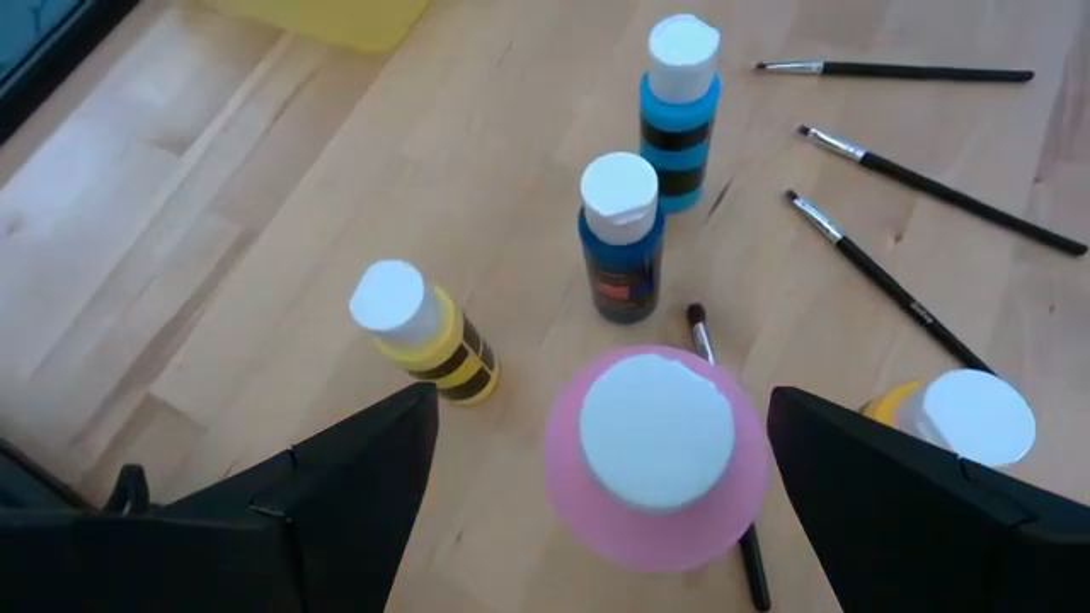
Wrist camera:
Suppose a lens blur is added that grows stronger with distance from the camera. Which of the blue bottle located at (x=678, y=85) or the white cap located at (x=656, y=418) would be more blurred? the blue bottle
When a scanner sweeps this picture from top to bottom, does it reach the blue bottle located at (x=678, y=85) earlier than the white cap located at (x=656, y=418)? yes
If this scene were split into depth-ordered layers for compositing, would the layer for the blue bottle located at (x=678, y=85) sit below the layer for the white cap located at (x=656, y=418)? yes
